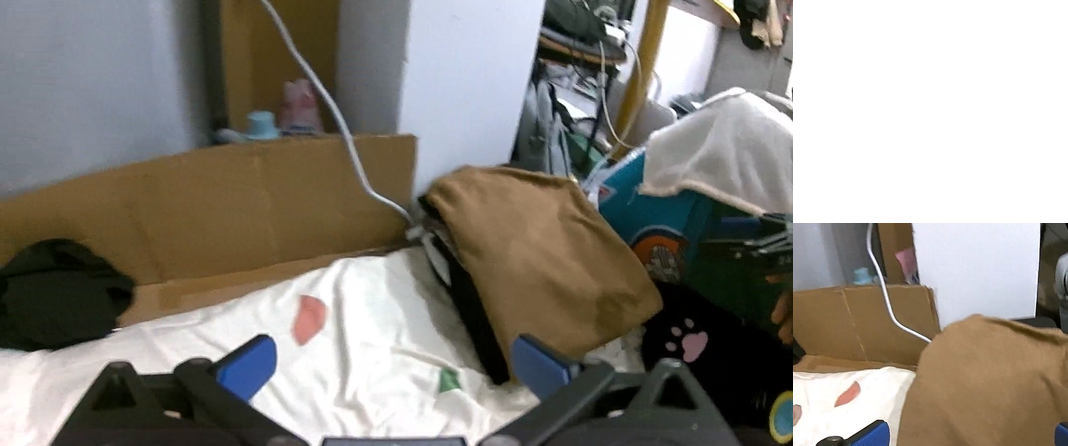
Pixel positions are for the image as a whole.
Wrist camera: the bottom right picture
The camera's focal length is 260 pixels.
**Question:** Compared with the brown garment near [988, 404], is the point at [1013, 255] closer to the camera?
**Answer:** No.

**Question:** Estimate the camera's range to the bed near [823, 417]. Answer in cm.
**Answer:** It's about 53.5cm away.

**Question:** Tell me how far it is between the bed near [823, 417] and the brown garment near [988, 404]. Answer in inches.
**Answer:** ~15.2in

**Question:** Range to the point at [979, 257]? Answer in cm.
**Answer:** Approximately 46.9cm.

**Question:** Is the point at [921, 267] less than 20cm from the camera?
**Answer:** No.

